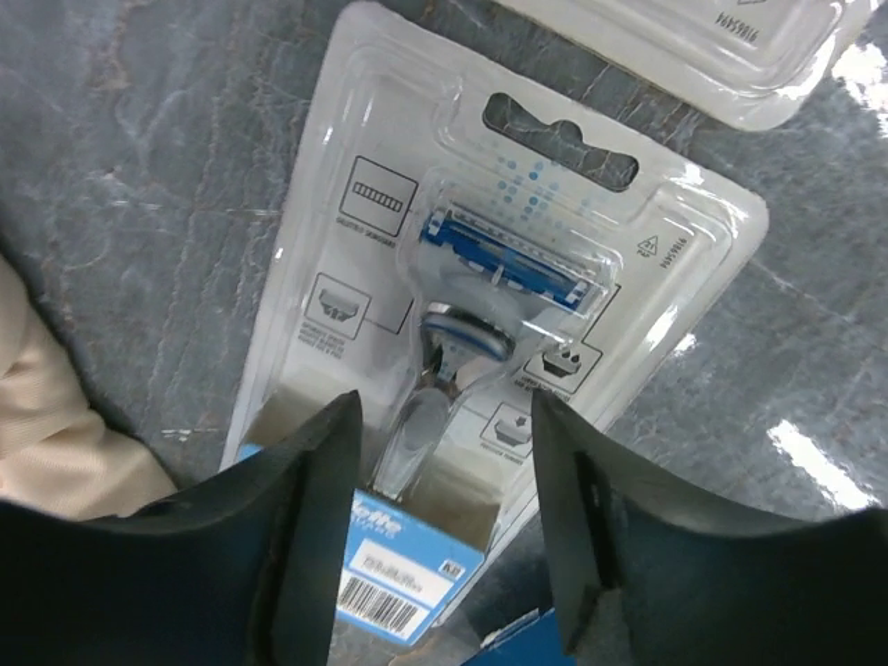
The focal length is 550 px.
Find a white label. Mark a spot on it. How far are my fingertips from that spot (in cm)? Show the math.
Where the fingertips would meet: at (445, 403), depth ≈ 14.9 cm
White label: at (375, 561), depth ≈ 17.5 cm
Forward = object depth - fingertip depth = 17.5 - 14.9 = 2.6 cm
Right of the fingertips ≈ -2.3 cm
Down from the fingertips ≈ 5.5 cm
Total distance = √(forward² + right² + down²) = √(2.6² + (-2.3)² + 5.5²) = 6.5 cm
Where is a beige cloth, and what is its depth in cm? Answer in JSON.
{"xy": [70, 468], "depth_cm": 18.6}
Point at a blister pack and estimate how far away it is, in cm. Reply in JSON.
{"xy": [489, 243], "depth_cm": 12.8}
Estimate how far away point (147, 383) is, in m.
0.19
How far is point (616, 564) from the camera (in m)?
0.07
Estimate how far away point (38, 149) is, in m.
0.15
